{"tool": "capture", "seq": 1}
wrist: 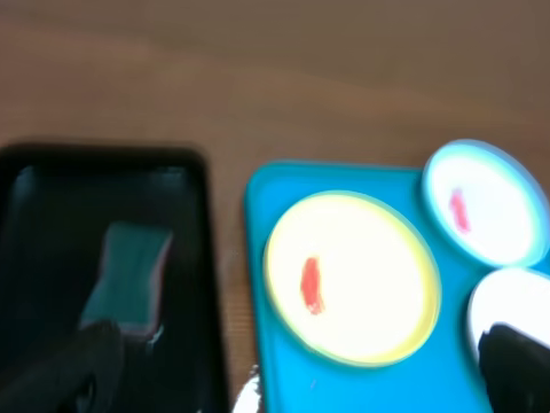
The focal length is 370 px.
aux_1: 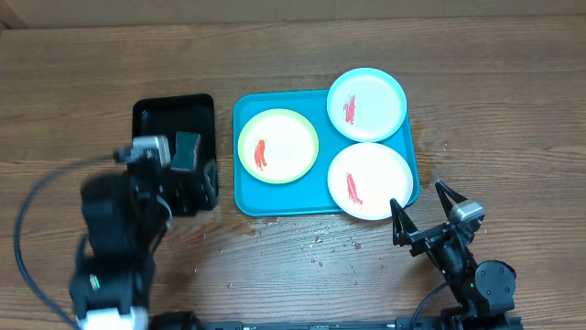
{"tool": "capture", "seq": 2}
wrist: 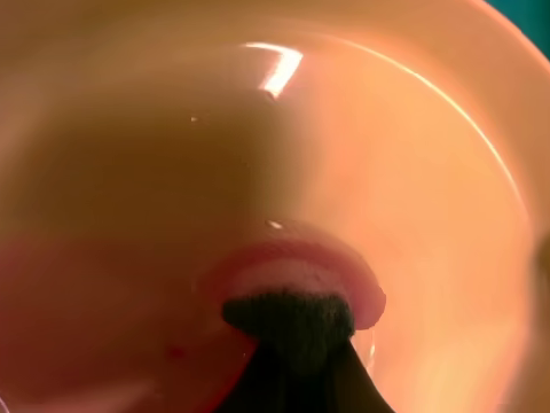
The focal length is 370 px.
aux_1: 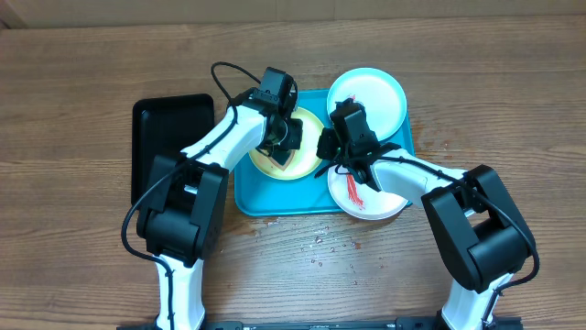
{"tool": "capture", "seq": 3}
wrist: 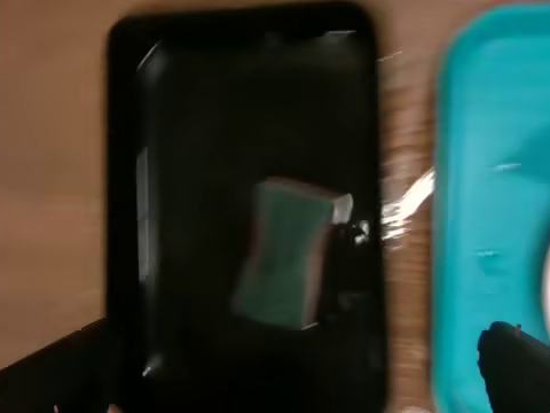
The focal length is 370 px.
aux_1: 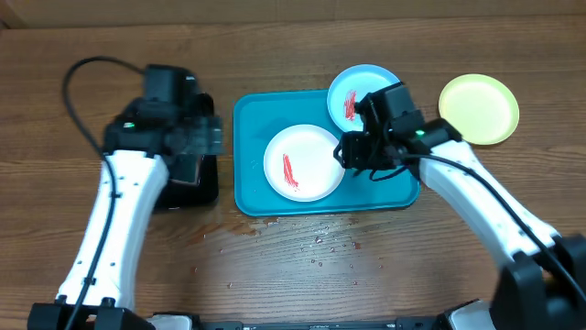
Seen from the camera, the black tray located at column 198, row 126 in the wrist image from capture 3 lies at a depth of 285 mm.
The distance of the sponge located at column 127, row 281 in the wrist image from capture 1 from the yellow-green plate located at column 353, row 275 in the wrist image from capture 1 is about 215 mm.
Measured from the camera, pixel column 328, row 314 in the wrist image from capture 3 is 263 mm away.
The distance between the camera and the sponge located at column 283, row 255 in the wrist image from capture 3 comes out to 259 mm.
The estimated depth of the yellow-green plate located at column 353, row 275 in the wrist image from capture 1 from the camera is 385 mm.
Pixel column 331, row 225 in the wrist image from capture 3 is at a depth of 262 mm.
